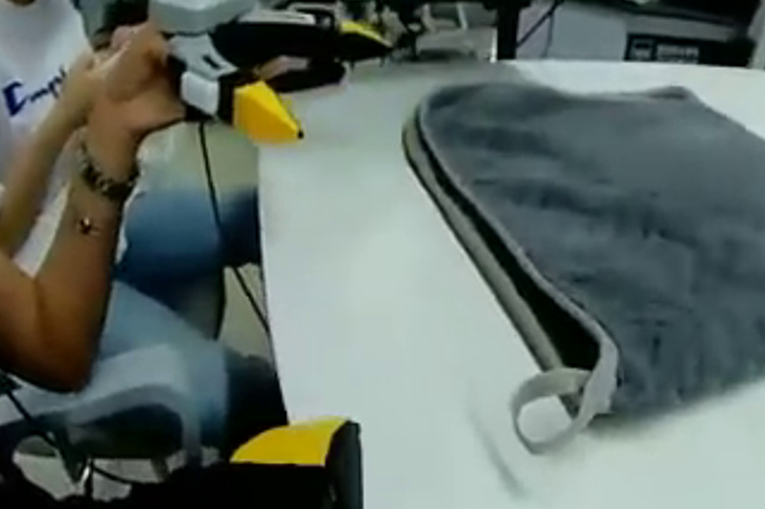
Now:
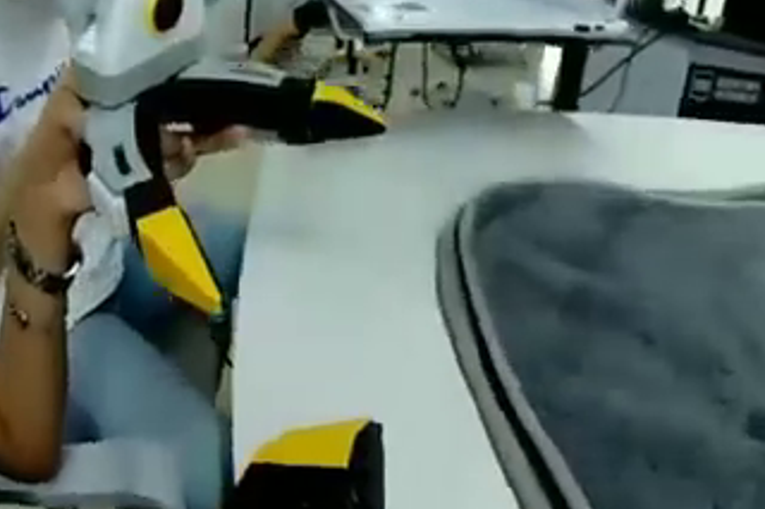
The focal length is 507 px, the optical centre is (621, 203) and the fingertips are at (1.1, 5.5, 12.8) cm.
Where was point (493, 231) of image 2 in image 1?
[443, 113]
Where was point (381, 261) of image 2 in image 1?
[364, 143]
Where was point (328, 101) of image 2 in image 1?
[352, 32]
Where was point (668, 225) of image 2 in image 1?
[587, 112]
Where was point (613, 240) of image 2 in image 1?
[543, 120]
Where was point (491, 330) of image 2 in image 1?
[450, 168]
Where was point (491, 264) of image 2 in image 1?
[443, 130]
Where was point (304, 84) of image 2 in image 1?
[333, 23]
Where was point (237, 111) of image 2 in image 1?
[284, 43]
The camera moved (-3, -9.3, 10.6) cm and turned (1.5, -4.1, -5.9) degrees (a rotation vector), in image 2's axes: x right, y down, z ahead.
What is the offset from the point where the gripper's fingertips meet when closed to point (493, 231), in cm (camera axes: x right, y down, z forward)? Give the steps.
Match in image 1: (443, 113)
Lens distortion: small
Corrected for the turn = (443, 113) rotated by (-1.5, 4.1, 5.9) degrees = (493, 113)
Disparity in y = 113 − 231 = -118 px
Pixels from centre = 113 − 203 = -90 px
Depth = (focal length × move down − pixels from centre × move ahead) ÷ disparity = (507 × (-9.3) − (-90) × 10.6) ÷ (-118) = (-4715.1 − (-954)) ÷ (-118) = -3761.1 ÷ (-118) = 31.9 cm
Right of the camera ≈ -8.3 cm
Down from the camera ≈ 1.8 cm
From the fingertips = (right, down, depth) − fingertips = (-8.3, 1.8, 31.9) − (1.1, 5.5, 12.8) = (-9.4, -3.7, 19.1) cm
Between the fingers? no
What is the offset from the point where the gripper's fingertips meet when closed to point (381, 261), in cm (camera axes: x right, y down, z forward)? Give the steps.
Match in image 1: (364, 143)
Lens distortion: too large to triangulate
Estimated depth ≈ 27.9 cm
Right of the camera ≈ -14.5 cm
Down from the camera ≈ 3.5 cm
From the fingertips = (right, down, depth) − fingertips = (-14.5, 3.5, 27.9) − (1.1, 5.5, 12.8) = (-15.6, -2.0, 15.1) cm
Between the fingers? no
